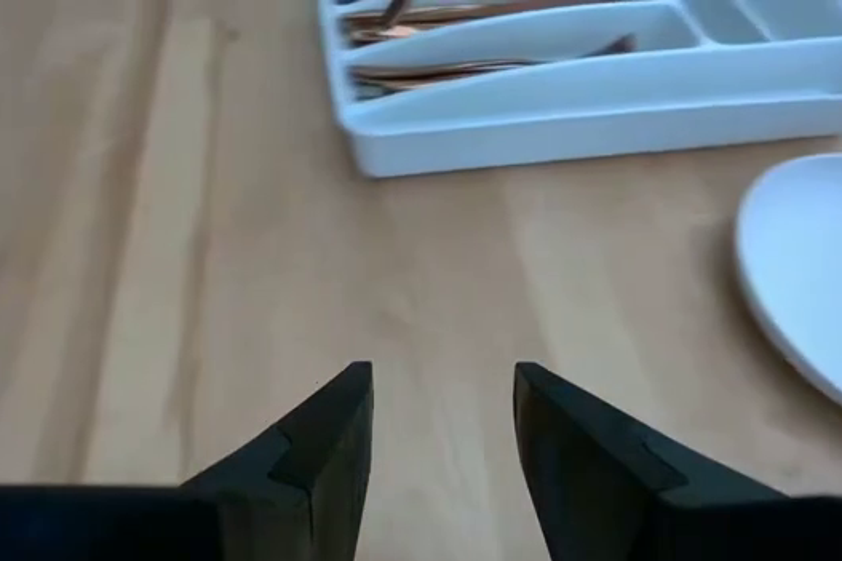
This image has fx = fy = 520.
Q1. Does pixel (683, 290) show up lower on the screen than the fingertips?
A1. No.

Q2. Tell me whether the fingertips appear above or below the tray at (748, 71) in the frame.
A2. Below.

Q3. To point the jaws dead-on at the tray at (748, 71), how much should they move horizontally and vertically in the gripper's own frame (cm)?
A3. 23.8 cm right / 7.4 cm up.

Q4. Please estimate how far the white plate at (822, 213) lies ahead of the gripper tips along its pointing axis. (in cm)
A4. 22.1 cm.

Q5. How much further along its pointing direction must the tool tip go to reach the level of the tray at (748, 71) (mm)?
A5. 298 mm.

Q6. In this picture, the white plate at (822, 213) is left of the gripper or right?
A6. Right.

